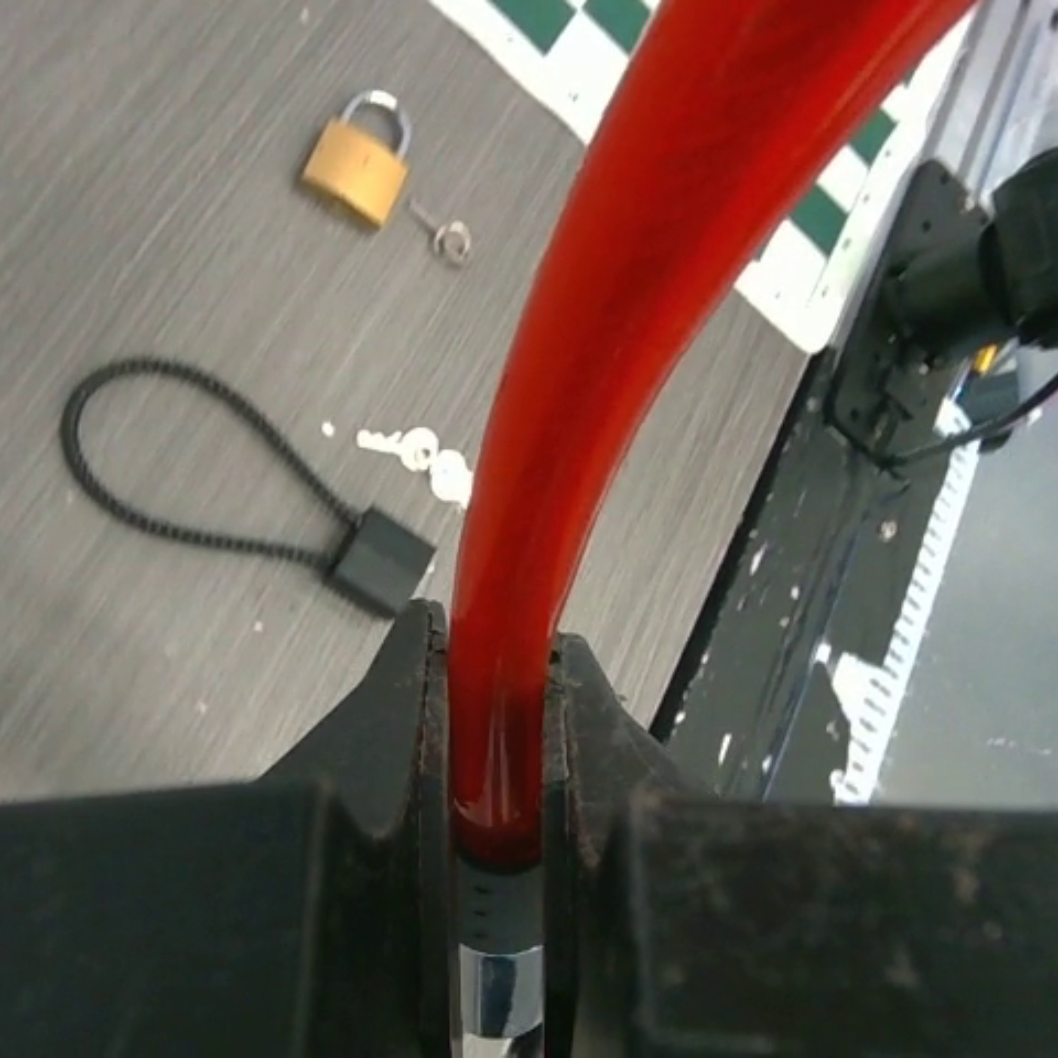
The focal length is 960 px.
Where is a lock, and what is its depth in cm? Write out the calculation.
Position in the image: (358, 166)
Endpoints: (324, 128), (407, 173)
Size in the image = sqrt((407 - 324)^2 + (173 - 128)^2) = 94 px
Actual size: about 3.7 cm
Distance = focal length * actual size / size in the image = 960 * 3.7 / 94 = 37.8 cm
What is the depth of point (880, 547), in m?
0.515
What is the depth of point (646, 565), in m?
0.442
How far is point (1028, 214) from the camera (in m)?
0.443
